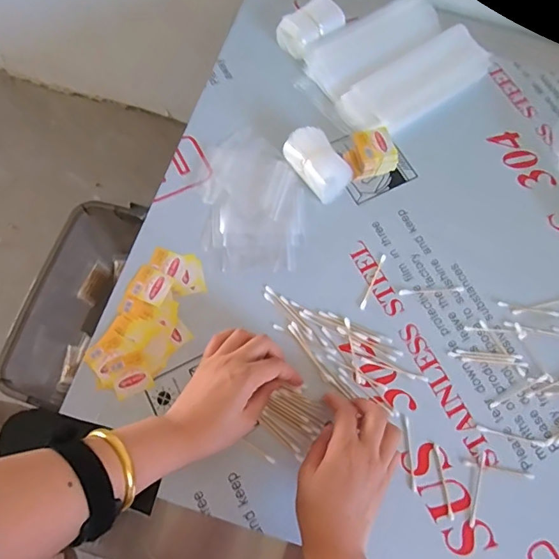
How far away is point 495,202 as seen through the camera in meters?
0.574

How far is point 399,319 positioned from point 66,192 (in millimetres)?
822

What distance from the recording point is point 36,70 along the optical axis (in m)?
1.076

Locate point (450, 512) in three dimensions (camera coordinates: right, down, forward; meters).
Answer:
(0.168, 0.229, 0.451)

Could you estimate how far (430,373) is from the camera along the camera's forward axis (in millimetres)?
495

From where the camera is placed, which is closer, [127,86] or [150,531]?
[150,531]

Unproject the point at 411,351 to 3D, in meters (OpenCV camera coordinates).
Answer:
(0.144, 0.079, 0.503)

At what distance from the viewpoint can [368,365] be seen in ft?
1.625

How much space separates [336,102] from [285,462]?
436 millimetres

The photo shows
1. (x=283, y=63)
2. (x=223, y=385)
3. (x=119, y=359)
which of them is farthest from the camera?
(x=283, y=63)

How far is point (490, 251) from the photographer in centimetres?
55.1

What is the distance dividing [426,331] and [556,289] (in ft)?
0.546

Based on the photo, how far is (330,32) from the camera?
0.607 metres

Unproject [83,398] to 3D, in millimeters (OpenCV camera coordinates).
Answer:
(-202, 122, 471)

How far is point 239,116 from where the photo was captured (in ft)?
1.928

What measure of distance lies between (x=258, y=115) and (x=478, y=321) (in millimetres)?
365

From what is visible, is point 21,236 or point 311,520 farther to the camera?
point 21,236

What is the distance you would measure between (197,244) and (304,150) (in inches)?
6.48

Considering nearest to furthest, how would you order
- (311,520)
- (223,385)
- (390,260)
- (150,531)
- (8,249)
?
(311,520) < (223,385) < (390,260) < (150,531) < (8,249)

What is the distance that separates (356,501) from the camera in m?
0.382

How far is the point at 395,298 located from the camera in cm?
52.2

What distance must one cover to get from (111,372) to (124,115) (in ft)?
2.617

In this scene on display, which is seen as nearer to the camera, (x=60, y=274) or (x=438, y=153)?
(x=438, y=153)
